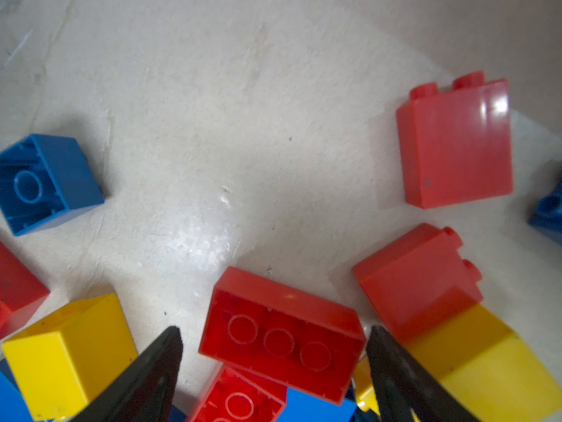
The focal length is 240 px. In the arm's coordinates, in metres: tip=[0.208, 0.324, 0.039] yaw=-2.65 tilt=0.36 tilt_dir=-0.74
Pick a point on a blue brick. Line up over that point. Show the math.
Blue brick: pixel (38, 178)
Where the gripper would land: (274, 332)
Error right in the picture ~ -0.102 m
Error up in the picture ~ 0.061 m
Picture right, in the arm's axes = (cos(yaw), sin(yaw)) = (cos(-2.65), sin(-2.65)) = (-0.882, -0.472)
Picture up, in the arm's axes = (-sin(yaw), cos(yaw)) = (0.472, -0.882)
Move = error right * picture right + error up * picture up = -0.102 * (-0.882, -0.472) + 0.061 * (0.472, -0.882) = (0.119, -0.006) m
New position = tip + move = (0.208, 0.324) + (0.119, -0.006) = (0.327, 0.318) m
Distance to move = sqrt(0.119**2 + (-0.006)**2) = 0.119 m
Lined up before moving (within 0.02 m)? 0.119 >= 0.02, so no
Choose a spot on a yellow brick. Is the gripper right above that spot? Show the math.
Yellow brick: pixel (69, 355)
Where the gripper would land: (274, 332)
Error right in the picture ~ -0.089 m
Error up in the picture ~ -0.010 m
Picture right, in the arm's axes = (cos(yaw), sin(yaw)) = (cos(-2.65), sin(-2.65)) = (-0.882, -0.472)
Picture up, in the arm's axes = (-sin(yaw), cos(yaw)) = (0.472, -0.882)
Move = error right * picture right + error up * picture up = -0.089 * (-0.882, -0.472) + (-0.010) * (0.472, -0.882) = (0.074, 0.051) m
New position = tip + move = (0.208, 0.324) + (0.074, 0.051) = (0.282, 0.375) m
Distance to move = sqrt(0.074**2 + 0.051**2) = 0.090 m
Lined up (within 0.02 m)? 0.090 >= 0.02, so no
